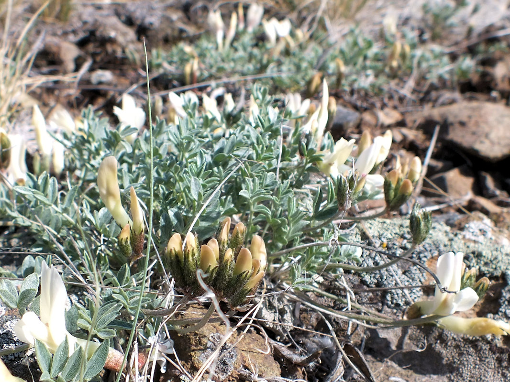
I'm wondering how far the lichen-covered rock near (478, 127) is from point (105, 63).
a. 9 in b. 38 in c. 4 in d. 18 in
a.
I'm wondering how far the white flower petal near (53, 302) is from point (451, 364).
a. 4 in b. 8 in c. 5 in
c.
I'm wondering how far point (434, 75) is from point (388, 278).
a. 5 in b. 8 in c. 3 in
b.
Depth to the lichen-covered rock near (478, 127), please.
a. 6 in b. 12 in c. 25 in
b.
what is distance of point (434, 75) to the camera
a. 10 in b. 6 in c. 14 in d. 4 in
c.
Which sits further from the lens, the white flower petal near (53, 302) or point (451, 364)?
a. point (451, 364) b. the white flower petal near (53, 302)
a.
